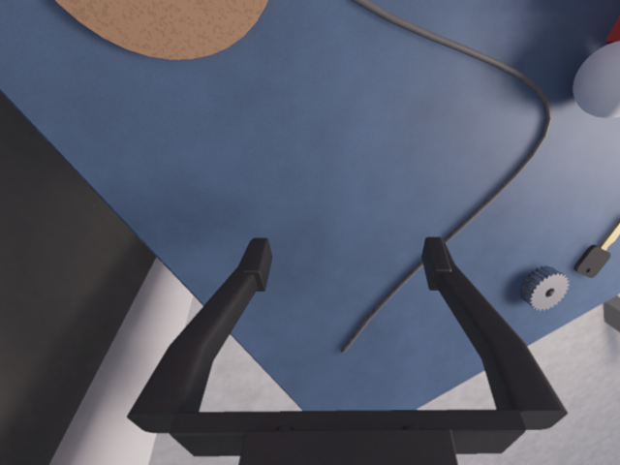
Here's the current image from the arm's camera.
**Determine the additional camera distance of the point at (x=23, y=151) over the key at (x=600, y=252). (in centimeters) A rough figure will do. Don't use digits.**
Forty-three centimetres

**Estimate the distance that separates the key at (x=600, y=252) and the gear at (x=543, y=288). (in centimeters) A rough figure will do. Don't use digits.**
Six centimetres

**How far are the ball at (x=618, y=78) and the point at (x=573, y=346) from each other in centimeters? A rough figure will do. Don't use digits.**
One hundred eighty-five centimetres

